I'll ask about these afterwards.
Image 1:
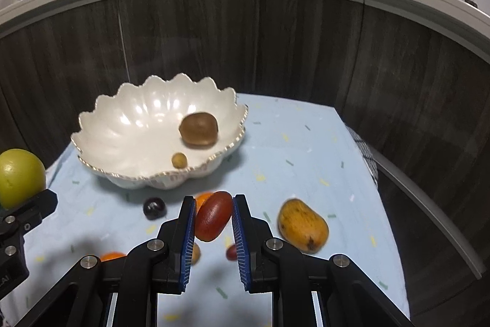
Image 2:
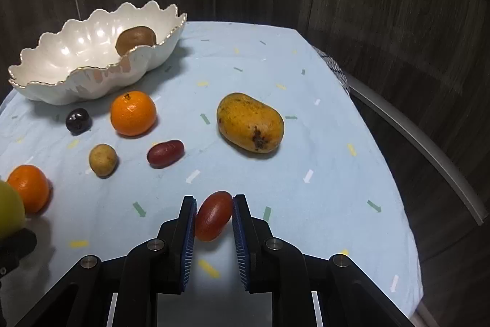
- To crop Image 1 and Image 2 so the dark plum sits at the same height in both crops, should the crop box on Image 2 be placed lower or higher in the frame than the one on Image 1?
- higher
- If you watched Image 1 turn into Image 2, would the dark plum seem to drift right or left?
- left
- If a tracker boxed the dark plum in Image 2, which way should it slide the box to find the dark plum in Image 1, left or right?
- right
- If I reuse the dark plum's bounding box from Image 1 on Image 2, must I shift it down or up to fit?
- up
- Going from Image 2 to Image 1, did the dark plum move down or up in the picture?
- down
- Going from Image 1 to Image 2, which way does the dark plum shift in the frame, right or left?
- left
